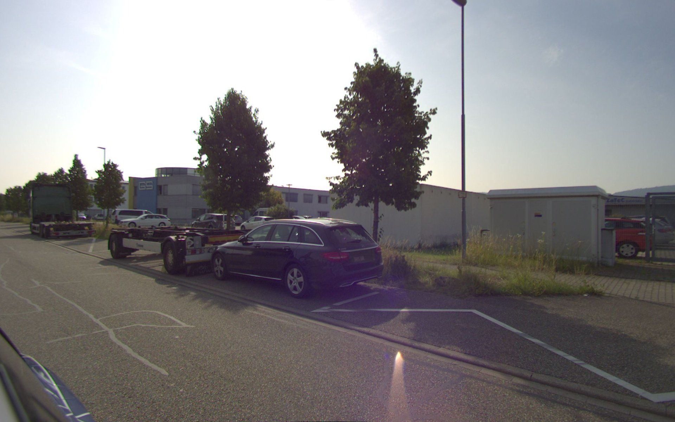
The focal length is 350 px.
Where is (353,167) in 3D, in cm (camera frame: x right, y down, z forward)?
(56, -112, 947)

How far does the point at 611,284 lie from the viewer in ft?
21.9

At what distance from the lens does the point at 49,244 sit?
19.9 metres

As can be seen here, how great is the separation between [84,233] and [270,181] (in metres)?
16.6

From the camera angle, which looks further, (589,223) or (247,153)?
(247,153)

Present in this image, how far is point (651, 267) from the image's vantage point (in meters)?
10.1

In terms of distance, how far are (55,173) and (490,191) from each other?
1651 inches

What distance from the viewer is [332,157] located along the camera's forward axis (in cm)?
868

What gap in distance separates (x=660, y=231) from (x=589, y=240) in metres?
3.05

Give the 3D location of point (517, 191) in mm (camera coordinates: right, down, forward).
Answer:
(5856, -561, 11093)

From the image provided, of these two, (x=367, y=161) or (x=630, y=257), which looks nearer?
(x=367, y=161)

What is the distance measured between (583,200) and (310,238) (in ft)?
26.9

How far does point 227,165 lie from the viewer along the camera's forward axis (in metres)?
12.6

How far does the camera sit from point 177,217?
163 ft

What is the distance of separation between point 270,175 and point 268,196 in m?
0.86

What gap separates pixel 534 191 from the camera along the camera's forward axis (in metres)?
10.8

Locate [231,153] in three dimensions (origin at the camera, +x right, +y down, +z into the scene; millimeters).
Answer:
(-3603, -1954, 12515)

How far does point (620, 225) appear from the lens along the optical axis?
11441 mm

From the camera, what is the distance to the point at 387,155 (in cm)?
839

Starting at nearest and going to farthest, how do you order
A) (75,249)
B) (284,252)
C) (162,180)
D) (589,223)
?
(284,252)
(589,223)
(75,249)
(162,180)

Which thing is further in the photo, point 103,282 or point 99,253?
point 99,253

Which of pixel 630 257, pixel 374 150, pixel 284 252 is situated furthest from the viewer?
pixel 630 257

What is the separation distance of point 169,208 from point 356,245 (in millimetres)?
50235
